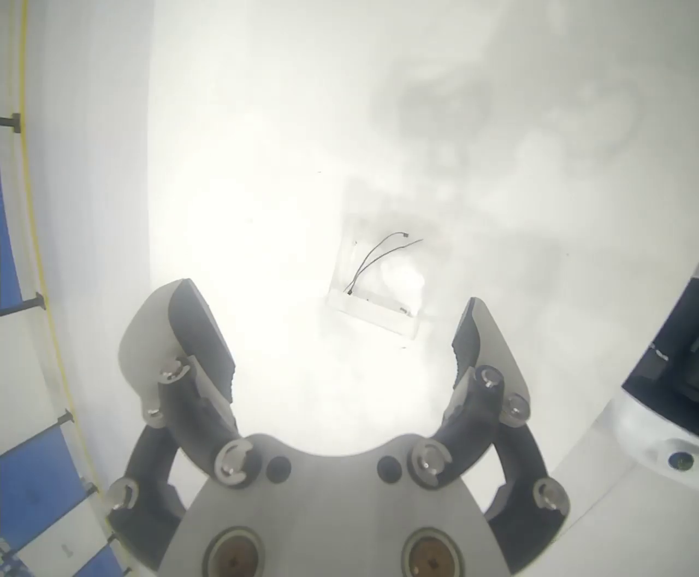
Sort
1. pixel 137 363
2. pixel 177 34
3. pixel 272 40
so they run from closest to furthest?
pixel 137 363, pixel 272 40, pixel 177 34

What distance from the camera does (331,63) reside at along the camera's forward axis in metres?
0.238

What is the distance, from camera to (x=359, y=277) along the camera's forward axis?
28.6cm

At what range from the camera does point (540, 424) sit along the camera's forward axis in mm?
252

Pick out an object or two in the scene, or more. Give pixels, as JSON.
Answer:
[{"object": "clear tray", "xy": [377, 316]}]

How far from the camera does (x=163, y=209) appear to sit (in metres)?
0.362

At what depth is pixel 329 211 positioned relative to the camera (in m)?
0.278

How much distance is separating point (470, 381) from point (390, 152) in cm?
22.2

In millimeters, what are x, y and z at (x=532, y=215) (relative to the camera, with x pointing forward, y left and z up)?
(212, -161, 61)

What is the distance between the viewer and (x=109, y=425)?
2210mm

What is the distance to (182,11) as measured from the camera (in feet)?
0.896

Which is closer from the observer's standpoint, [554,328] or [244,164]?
[554,328]

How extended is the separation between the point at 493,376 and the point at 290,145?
281 millimetres

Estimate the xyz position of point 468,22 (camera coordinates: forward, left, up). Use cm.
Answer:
(19.1, -10.3, 21.2)

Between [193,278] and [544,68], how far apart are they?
448mm

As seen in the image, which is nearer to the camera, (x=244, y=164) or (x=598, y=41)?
(x=598, y=41)

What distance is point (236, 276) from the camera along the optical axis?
1.145ft

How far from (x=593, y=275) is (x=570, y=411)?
134 mm
